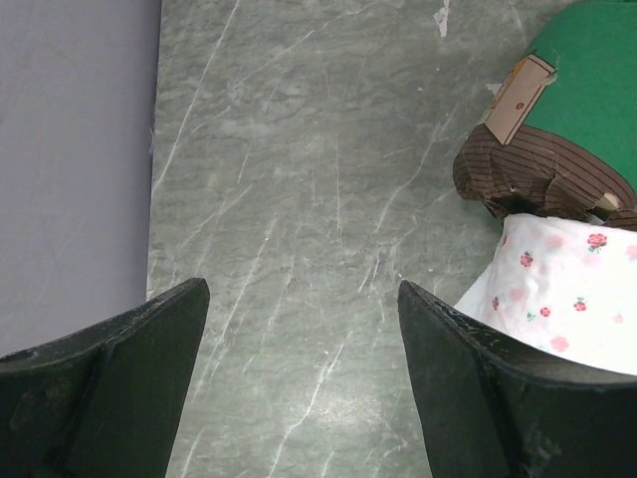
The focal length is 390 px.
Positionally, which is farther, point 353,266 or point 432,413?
point 353,266

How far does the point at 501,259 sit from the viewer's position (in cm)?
27.9

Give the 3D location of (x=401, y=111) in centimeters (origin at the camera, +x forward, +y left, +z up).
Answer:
(34.9, -7.5, 11.7)

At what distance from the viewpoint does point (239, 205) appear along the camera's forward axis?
1.227ft

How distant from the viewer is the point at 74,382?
69 millimetres

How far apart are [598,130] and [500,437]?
9.18 inches

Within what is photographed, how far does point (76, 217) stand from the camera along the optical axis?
0.330 m

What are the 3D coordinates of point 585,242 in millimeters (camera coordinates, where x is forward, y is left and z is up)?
(227, -158, -1)

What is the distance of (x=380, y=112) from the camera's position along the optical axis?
352 millimetres

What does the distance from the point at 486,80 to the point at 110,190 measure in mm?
355

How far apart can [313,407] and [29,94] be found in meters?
0.341

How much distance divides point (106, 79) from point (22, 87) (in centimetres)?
8.4

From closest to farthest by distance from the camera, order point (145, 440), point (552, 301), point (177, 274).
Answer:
point (145, 440)
point (552, 301)
point (177, 274)

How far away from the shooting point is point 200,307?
0.465 feet

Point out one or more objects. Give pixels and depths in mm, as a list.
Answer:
- dotted white roll [567, 300]: 230 mm
- green-and-brown roll [567, 111]: 233 mm

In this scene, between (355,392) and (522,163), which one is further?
(355,392)

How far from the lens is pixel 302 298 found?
361 mm

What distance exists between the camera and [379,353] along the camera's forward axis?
348 millimetres
